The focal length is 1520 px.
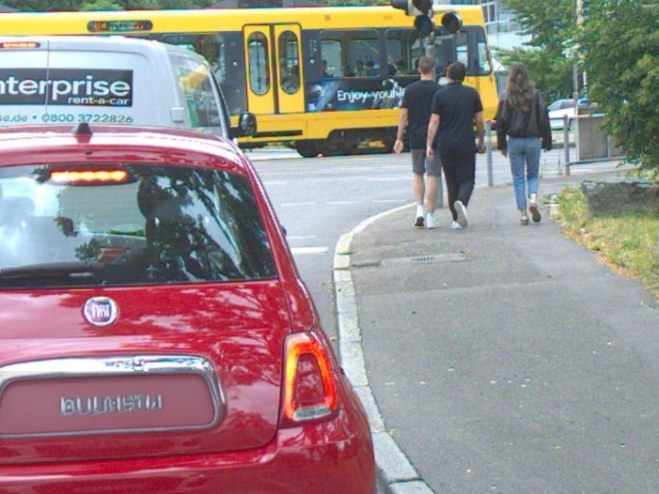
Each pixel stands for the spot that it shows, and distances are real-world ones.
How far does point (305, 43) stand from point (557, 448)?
2973cm

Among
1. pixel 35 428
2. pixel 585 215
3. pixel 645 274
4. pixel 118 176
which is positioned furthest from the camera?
pixel 585 215

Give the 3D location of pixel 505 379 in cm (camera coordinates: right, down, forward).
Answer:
(95, 68, 827)

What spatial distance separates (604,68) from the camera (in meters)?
18.6

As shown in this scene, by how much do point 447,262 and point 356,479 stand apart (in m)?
9.13

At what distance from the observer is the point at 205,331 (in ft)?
13.7

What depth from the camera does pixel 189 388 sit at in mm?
4117

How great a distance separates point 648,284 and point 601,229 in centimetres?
354

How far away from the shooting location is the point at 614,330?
951 centimetres

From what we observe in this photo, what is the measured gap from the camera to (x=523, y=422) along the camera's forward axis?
721 centimetres

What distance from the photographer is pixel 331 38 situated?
38.7m

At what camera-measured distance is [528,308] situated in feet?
34.1

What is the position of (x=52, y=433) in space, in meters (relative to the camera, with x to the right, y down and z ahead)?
(-0.71, 0.45, 3.91)

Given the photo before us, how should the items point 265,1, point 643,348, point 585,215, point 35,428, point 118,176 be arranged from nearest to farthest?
1. point 35,428
2. point 118,176
3. point 643,348
4. point 585,215
5. point 265,1

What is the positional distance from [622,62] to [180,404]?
15056 millimetres

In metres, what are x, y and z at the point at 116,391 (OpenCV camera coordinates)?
(-0.56, 0.36, 4.02)

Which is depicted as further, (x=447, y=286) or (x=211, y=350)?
(x=447, y=286)

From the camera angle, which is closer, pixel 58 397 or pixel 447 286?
pixel 58 397

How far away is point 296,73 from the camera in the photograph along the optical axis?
3571 cm

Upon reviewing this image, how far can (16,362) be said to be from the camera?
404 centimetres

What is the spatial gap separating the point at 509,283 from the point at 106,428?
7.99 m

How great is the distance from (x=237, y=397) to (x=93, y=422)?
1.26 feet
